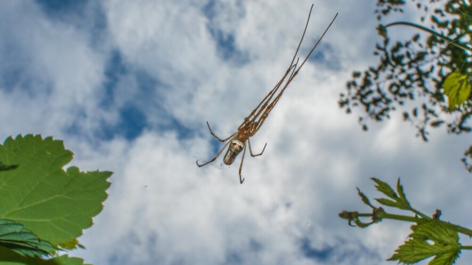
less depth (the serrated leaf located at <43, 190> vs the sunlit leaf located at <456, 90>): the serrated leaf
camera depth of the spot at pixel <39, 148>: 308 mm
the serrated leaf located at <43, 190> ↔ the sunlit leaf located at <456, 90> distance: 335 mm
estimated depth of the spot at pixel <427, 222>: 376 mm
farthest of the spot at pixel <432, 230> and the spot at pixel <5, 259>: the spot at pixel <432, 230>
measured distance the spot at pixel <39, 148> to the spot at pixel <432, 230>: 262 mm
